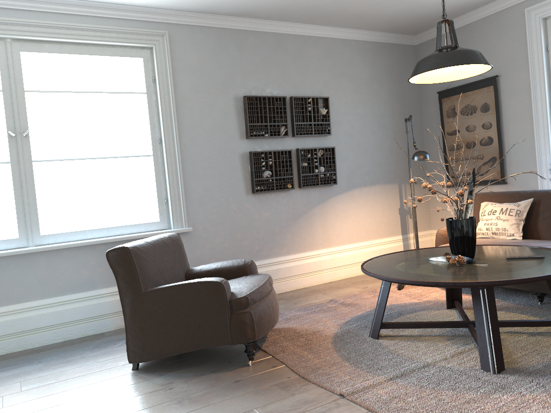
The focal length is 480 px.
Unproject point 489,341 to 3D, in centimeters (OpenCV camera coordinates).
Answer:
(111, 72, 247)

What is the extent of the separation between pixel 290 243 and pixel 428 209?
6.67ft

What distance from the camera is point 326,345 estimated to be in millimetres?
3089

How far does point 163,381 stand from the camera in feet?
9.14

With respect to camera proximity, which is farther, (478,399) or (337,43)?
(337,43)

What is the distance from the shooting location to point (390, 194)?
18.5 ft

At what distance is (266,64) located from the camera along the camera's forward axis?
4840 mm

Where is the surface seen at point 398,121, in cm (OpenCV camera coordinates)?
(147, -99, 572)

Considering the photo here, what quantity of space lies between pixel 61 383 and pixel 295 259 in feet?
8.50

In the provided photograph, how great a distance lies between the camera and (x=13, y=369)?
3.25 metres

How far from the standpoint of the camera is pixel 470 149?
531 centimetres

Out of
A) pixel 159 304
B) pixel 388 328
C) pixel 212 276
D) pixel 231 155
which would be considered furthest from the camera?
pixel 231 155

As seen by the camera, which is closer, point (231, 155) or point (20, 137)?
point (20, 137)

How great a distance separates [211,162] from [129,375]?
7.12 ft

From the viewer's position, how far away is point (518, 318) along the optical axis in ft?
10.7

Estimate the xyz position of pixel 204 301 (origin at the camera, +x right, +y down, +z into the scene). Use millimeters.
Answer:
(-426, 589, 2850)

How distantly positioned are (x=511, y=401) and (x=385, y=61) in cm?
435

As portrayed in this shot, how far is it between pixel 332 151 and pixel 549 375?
3.24m

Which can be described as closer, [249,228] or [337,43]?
[249,228]

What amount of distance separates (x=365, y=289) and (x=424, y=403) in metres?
2.46

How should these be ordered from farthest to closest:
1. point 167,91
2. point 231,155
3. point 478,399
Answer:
point 231,155 → point 167,91 → point 478,399

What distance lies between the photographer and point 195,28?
447cm

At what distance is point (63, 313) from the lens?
382 centimetres
